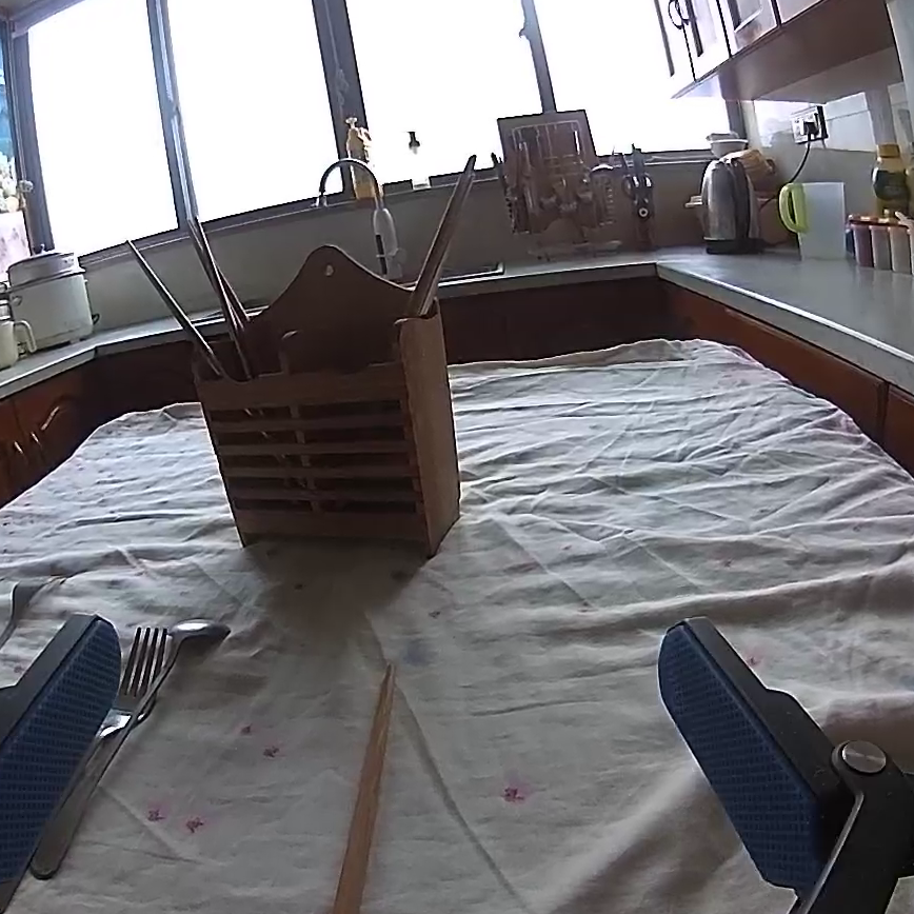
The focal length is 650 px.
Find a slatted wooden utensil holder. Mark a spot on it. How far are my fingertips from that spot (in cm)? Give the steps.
Where the fingertips would meet: pixel (391, 609), depth: about 12.9 cm
Slatted wooden utensil holder: pixel (339, 442), depth: about 38.1 cm
Ahead = object depth - fingertip depth = 38.1 - 12.9 = 25.2 cm
Right of the fingertips: about -2.9 cm
Down from the fingertips: about -2.9 cm
Distance = sqrt(ahead^2 + right^2 + down^2) = sqrt(25.2^2 + (-2.9)^2 + (-2.9)^2) = 25.5 cm
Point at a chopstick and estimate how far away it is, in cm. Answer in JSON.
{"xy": [351, 885], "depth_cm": 17.1}
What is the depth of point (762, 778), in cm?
6.5
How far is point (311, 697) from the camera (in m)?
0.271
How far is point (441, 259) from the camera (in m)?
0.380
